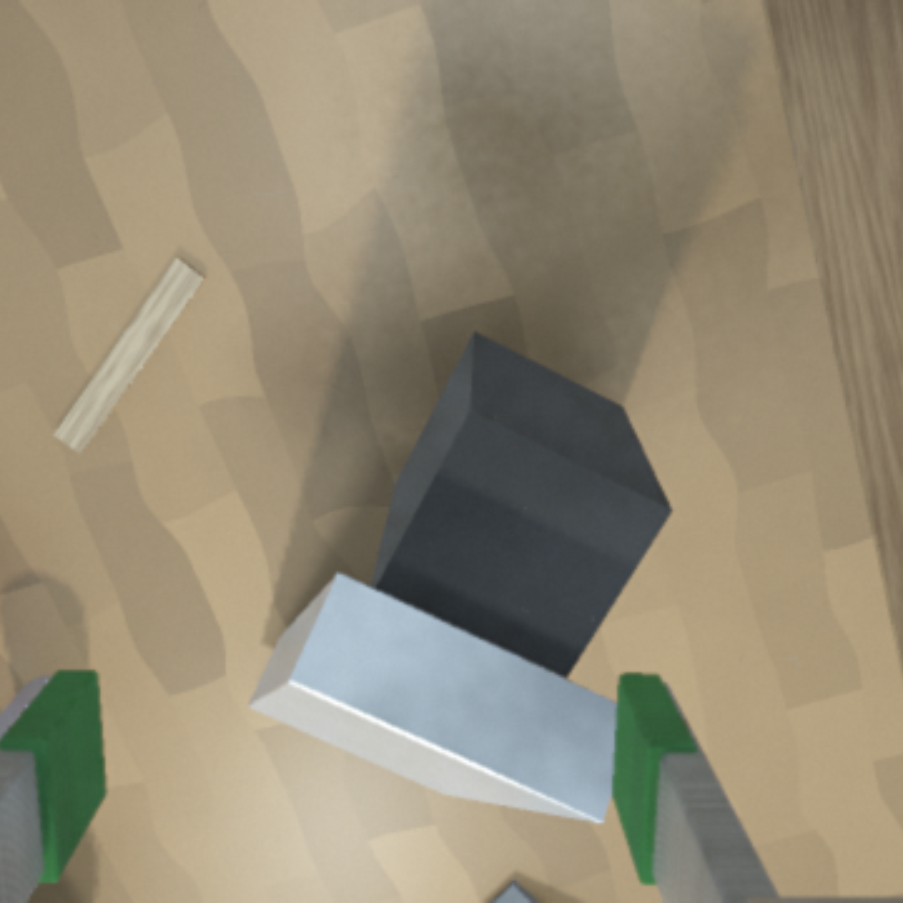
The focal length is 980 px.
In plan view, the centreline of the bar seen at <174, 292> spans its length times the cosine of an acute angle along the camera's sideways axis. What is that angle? about 51 deg
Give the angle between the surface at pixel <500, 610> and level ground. about 0 deg
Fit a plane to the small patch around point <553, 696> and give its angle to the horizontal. about 39 deg
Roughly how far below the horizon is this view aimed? about 71 deg
